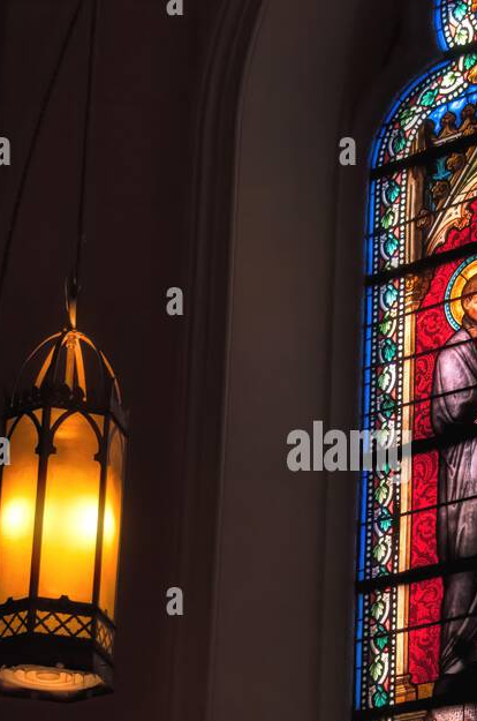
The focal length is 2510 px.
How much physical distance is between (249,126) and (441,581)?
1864mm

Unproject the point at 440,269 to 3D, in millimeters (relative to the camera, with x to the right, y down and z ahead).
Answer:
(724, -326, 8987)

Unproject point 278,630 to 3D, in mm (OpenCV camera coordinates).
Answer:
(134, 913, 8464)

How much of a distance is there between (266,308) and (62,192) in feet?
3.52

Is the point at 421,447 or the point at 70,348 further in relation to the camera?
the point at 421,447

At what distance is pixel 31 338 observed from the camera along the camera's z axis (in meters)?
9.37

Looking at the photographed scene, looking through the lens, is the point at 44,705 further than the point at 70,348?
Yes

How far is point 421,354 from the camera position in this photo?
29.1 feet

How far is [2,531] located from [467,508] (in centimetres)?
262

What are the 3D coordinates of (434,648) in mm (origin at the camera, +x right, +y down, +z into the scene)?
(653, 957, 8289)

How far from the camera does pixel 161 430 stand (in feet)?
28.6

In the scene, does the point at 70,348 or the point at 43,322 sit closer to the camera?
the point at 70,348

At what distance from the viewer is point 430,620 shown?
8365 millimetres

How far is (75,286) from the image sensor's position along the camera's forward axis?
6.70m

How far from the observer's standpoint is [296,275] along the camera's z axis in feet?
29.9

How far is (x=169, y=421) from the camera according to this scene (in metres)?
8.72

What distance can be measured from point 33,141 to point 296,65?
3.52ft

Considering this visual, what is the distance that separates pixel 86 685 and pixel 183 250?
3085 mm

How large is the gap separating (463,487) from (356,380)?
740 millimetres

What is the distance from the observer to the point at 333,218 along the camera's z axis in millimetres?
9337

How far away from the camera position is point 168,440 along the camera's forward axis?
8682 millimetres
